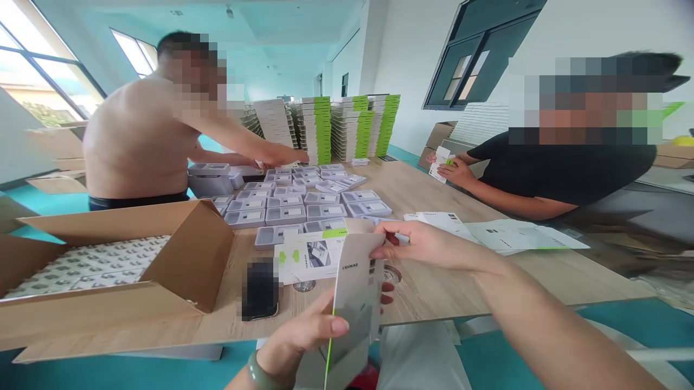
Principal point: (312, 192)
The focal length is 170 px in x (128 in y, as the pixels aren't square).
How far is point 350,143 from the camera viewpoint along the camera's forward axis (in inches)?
41.35

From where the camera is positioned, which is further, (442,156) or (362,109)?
(362,109)

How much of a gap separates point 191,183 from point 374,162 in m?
1.02

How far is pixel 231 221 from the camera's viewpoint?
58.5 cm

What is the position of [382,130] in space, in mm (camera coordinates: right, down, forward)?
(454, -535, 1085)

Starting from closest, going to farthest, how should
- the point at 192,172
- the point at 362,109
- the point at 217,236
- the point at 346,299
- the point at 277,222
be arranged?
the point at 346,299 < the point at 217,236 < the point at 277,222 < the point at 192,172 < the point at 362,109

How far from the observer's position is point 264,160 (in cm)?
57.8

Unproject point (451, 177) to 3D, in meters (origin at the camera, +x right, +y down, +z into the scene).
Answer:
(0.568, -0.080, 0.689)

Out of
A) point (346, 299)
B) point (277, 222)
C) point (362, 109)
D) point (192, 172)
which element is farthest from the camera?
point (362, 109)

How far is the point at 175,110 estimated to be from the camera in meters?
0.51

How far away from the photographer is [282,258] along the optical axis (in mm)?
398

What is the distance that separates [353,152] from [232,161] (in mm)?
722

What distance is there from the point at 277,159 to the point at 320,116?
1.662 ft

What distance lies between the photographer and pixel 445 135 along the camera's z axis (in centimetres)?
209.2

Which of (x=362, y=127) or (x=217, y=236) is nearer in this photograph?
(x=217, y=236)

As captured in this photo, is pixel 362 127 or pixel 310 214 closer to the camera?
pixel 310 214

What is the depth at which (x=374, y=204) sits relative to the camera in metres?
0.63

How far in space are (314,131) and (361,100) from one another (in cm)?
37.1

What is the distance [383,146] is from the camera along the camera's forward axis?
1141mm

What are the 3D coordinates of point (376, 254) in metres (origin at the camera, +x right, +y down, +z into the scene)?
(0.087, 0.111, 0.227)

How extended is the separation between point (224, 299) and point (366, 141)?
1.12 meters

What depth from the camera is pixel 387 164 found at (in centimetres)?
106.4

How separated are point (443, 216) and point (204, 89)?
35.87 inches
